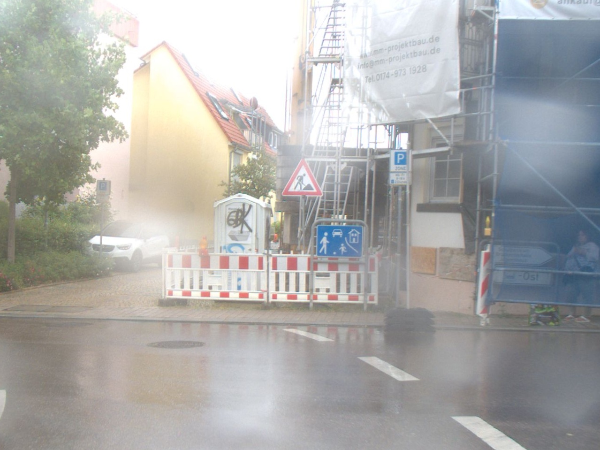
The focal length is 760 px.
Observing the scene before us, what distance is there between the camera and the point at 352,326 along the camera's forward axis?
1293 centimetres

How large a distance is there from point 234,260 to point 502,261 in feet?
16.8

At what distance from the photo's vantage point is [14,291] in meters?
17.4

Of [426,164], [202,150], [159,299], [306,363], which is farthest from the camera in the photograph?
[202,150]

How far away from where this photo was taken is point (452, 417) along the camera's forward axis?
14783 mm

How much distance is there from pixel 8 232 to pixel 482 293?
530 inches

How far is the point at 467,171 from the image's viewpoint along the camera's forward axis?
14.9m

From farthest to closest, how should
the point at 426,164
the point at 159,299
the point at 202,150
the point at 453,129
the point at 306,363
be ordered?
the point at 202,150
the point at 159,299
the point at 426,164
the point at 453,129
the point at 306,363

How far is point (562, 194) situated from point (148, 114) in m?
30.5

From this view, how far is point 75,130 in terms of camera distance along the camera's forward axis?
17812 mm

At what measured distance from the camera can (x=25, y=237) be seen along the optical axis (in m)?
21.0

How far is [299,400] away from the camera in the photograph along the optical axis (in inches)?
283

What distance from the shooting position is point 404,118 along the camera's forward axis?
14801 millimetres

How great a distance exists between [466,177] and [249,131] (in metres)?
30.7

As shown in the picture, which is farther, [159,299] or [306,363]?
[159,299]

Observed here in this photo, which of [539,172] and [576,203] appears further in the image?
[539,172]

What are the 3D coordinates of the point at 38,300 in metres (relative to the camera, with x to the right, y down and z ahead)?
(-5.66, 1.56, 16.09)

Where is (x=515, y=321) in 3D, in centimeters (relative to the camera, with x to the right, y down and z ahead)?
(374, 161, 1341)

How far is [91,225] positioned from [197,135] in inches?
610

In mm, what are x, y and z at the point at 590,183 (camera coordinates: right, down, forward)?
(5361, -732, 14382)

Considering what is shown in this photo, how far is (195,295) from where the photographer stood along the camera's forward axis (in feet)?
50.2

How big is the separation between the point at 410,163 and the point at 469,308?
2.86 metres
